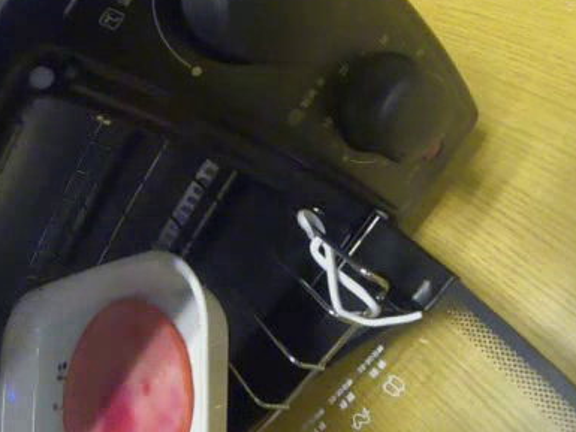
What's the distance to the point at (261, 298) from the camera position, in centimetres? 21.4cm, roughly.
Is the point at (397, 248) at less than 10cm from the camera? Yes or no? no
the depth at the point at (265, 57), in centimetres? I'd say 10.9cm.
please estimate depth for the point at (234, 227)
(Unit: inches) Roughly 9.5in.
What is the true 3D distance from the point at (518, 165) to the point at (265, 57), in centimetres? The distance is about 14.1cm.
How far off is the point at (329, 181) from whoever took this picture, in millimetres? Depth: 157mm.
